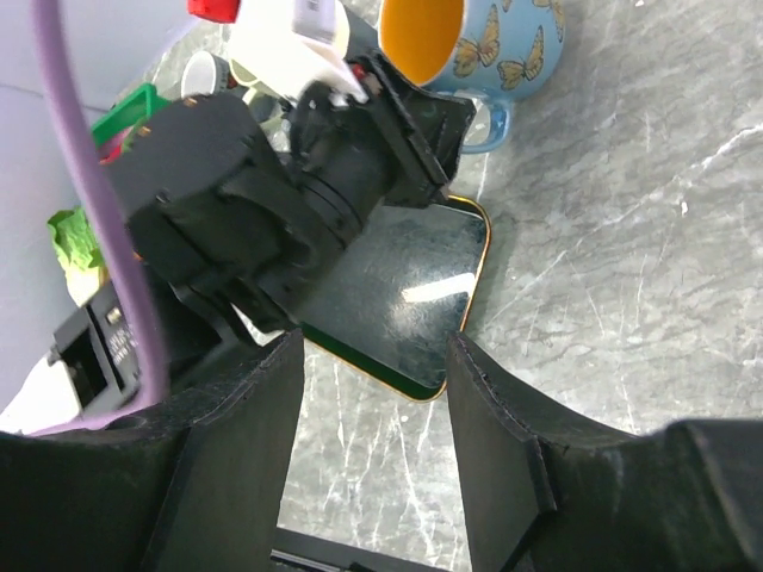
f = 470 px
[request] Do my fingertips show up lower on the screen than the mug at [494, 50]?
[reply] yes
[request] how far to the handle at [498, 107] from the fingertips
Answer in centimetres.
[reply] 28.5 cm
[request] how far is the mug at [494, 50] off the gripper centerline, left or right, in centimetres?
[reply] 7.1 cm right
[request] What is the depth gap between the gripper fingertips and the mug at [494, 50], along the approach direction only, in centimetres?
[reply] 23.0 cm
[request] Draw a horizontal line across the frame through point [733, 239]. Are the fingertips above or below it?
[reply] below
